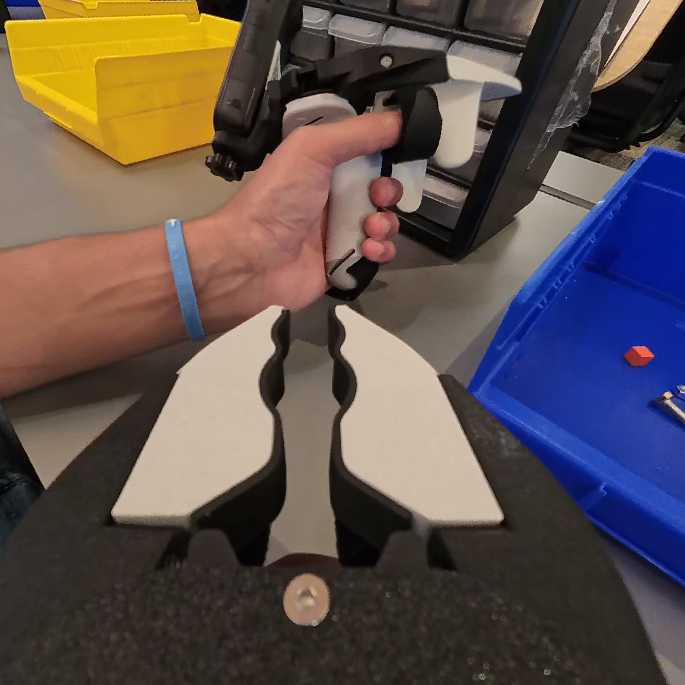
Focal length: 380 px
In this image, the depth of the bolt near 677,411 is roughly 26 centimetres.
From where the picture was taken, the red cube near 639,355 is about 28 centimetres away.
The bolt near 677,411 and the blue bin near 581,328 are 8 centimetres apart.
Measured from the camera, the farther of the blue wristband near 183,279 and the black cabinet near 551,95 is the black cabinet.
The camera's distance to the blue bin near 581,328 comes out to 31 centimetres.
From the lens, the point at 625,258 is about 37 centimetres away.
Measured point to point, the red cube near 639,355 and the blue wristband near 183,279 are 31 centimetres apart.
